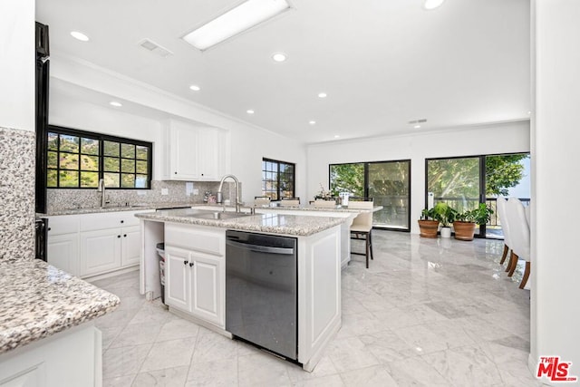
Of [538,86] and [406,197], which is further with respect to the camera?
[406,197]

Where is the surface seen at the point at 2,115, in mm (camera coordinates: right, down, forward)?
(-957, -259, 798)

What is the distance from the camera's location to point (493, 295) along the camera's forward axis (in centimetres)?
254

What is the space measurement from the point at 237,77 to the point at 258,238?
2.41 metres

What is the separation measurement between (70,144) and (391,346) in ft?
14.4

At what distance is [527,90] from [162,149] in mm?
5685

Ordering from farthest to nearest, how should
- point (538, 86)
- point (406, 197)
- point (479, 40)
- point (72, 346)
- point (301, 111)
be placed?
point (406, 197) > point (301, 111) > point (479, 40) > point (538, 86) > point (72, 346)

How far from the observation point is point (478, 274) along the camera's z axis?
10.4 feet

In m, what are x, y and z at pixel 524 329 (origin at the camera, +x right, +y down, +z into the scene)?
(1.87, 1.09, 1.92)

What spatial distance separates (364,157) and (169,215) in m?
5.68

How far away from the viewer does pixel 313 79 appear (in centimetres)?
314

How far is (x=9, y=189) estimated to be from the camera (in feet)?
2.52

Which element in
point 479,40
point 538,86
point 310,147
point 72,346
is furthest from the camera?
point 310,147

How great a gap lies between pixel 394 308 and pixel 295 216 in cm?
131

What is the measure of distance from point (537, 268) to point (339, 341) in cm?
134

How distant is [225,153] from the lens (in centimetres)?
478

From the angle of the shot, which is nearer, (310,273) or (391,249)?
(310,273)

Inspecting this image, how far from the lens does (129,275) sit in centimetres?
317

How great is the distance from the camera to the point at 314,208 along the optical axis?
347 cm

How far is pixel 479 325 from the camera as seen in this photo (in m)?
1.98

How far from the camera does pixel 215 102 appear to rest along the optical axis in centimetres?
399

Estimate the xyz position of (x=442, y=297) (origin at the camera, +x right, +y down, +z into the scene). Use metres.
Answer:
(1.58, 1.08, 2.48)

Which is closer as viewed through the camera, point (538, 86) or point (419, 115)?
point (538, 86)
